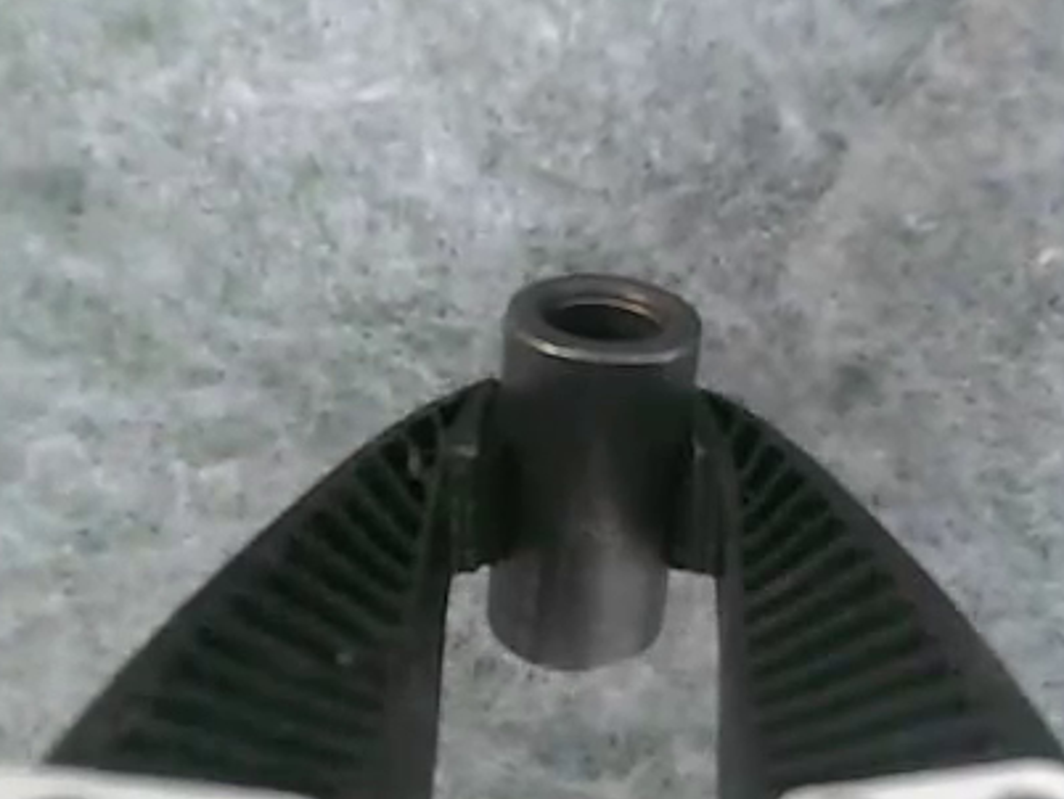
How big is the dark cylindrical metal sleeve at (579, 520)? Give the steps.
Real size ≈ 3.9 cm
Opposite edges: (562, 668), (607, 277)
Size in pixels = √((607 - 562)² + (668 - 277)²) = 394 px
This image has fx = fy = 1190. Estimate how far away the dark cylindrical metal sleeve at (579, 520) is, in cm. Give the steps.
Depth = focal length · real size / size in pixels = 1190 · 3.9 / 394 = 11.8 cm
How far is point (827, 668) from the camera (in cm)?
9.0
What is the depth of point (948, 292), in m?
0.134
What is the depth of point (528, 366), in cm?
11.1
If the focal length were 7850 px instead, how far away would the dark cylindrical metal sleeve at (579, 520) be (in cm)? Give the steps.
Depth = focal length · real size / size in pixels = 7850 · 3.9 / 394 = 77.7 cm
